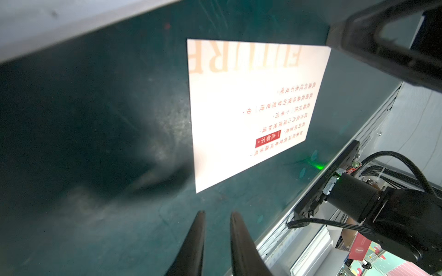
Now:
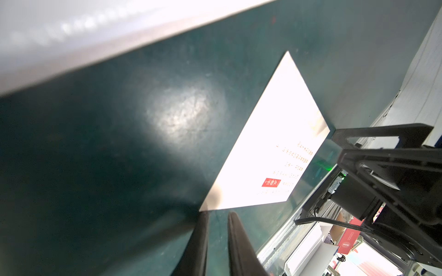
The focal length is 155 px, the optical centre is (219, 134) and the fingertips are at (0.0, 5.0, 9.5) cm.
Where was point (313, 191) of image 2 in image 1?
[304, 194]
